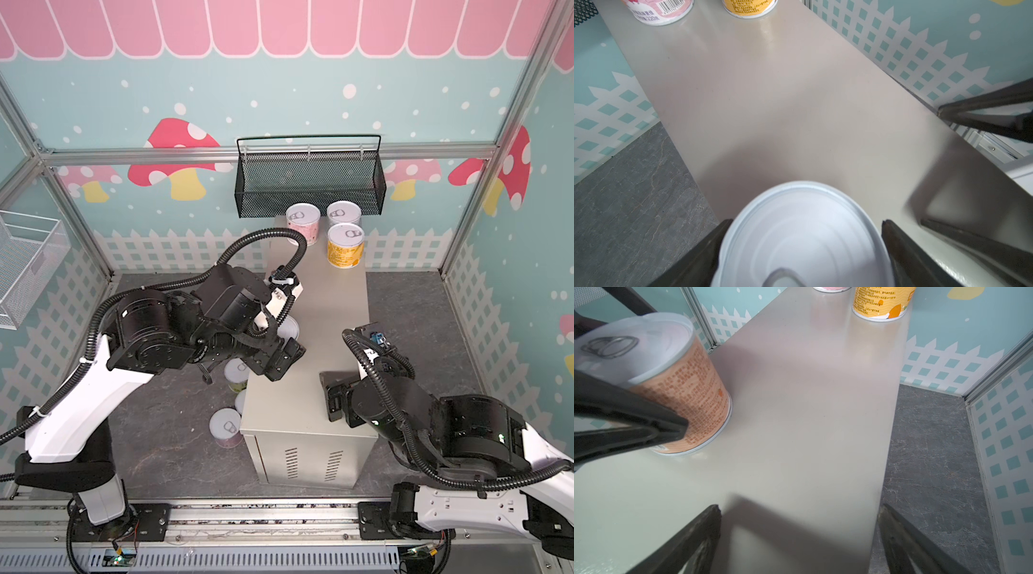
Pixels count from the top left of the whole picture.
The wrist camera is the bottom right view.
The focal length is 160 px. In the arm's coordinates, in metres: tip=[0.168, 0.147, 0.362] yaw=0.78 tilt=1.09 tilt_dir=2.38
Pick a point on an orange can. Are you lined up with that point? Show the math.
Orange can: pixel (680, 386)
Going straight down, the gripper lands at: (798, 517)
Gap right in the image ≈ -0.065 m
Gap up in the image ≈ 0.058 m
Image right, in the arm's axes = (cos(yaw), sin(yaw)) = (cos(0.78), sin(0.78)) = (0.711, 0.703)
Image up, in the arm's axes = (-sin(yaw), cos(yaw)) = (-0.703, 0.711)
Move = gap right * image right + gap up * image up = -0.065 * (0.711, 0.703) + 0.058 * (-0.703, 0.711) = (-0.087, -0.004) m
Target = tip + move = (0.168, 0.147) + (-0.087, -0.004) = (0.081, 0.143) m
Distance to move = sqrt((-0.087)^2 + (-0.004)^2) = 0.087 m
Lined up (within 0.02 m)? 0.087 >= 0.02, so no
